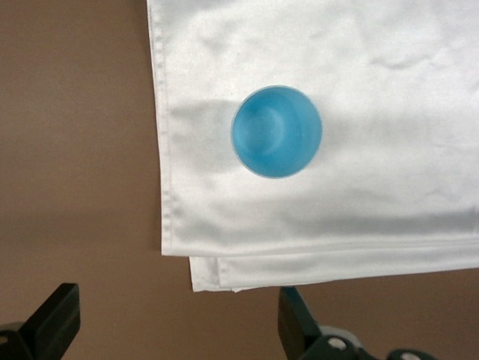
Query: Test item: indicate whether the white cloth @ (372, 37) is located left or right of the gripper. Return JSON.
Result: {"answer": "right"}
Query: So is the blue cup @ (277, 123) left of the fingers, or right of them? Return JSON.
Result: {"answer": "right"}
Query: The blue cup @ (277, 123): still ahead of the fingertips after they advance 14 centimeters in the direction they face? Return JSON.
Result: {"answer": true}
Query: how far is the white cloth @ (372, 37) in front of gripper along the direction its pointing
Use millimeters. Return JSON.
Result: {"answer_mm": 199}
